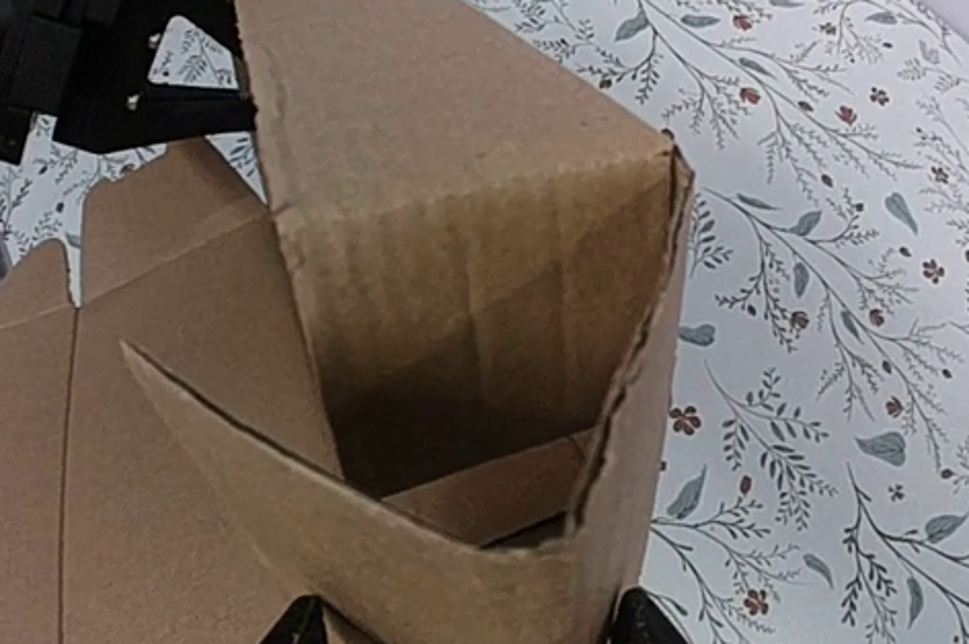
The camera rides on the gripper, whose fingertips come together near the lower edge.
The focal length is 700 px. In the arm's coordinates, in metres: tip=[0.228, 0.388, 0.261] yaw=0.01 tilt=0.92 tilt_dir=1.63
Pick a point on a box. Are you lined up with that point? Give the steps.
Box: pixel (384, 423)
Spot straight below the gripper: (497, 610)
Error right in the picture ≈ -0.011 m
Error up in the picture ≈ 0.030 m
Picture right, in the arm's axes = (cos(yaw), sin(yaw)) = (cos(0.01), sin(0.01)) = (1.000, 0.010)
Picture up, in the arm's axes = (-sin(yaw), cos(yaw)) = (-0.010, 1.000)
Move = error right × picture right + error up × picture up = -0.011 × (1.000, 0.010) + 0.030 × (-0.010, 1.000) = (-0.011, 0.030) m
Goal = tip + move = (0.228, 0.388) + (-0.011, 0.030) = (0.217, 0.418) m
Length of the move = √((-0.011)² + 0.030²) = 0.032 m
Lined up (within 0.02 m)? 0.032 ≥ 0.02, so no
